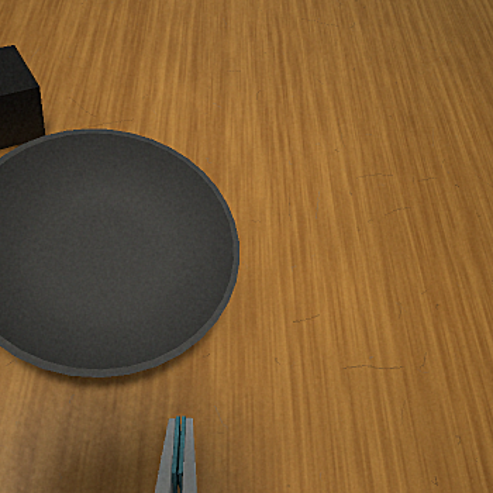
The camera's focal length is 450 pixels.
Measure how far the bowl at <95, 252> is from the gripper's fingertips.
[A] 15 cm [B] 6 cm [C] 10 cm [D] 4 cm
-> C
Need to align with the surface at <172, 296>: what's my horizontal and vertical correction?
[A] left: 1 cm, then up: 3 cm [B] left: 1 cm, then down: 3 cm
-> A
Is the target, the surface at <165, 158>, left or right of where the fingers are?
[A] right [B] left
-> B
